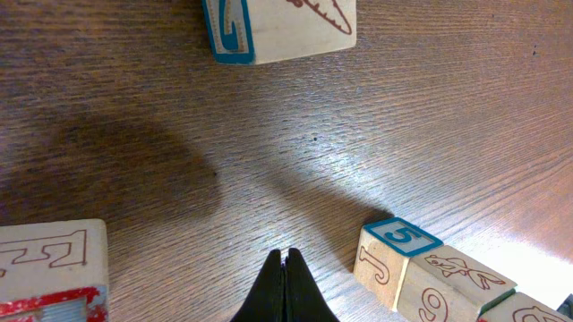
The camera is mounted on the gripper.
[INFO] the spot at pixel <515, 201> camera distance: 26.4 cm
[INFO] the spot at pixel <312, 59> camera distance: 10.7 cm
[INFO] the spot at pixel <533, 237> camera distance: 32.8 cm
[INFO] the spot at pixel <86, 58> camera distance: 7.2 cm
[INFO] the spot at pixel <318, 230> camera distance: 13.6 cm
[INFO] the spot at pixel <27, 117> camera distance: 7.0 cm
